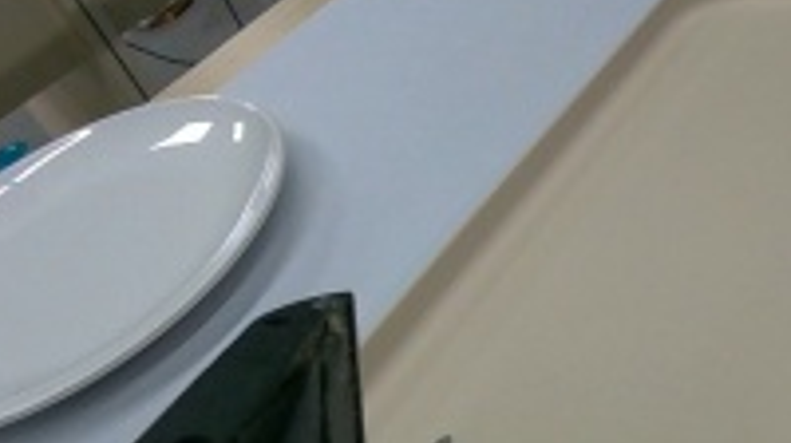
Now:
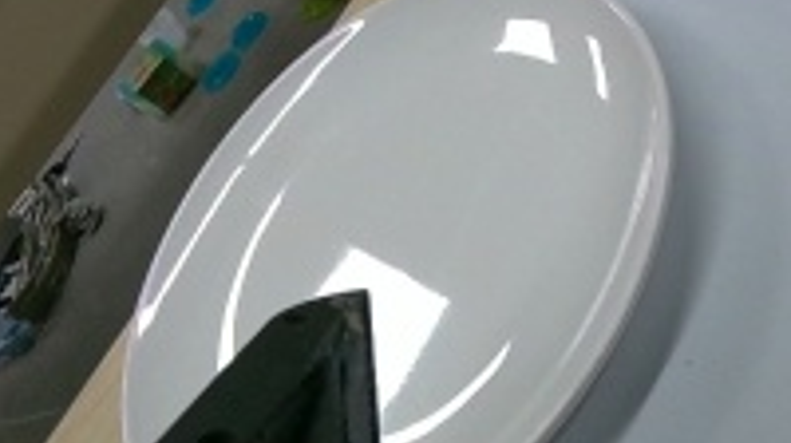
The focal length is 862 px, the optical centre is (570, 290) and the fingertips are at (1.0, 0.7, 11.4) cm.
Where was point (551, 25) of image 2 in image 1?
[215, 123]
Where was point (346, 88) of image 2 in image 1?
[57, 179]
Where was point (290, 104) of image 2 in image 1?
[5, 188]
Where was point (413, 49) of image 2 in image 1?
[113, 153]
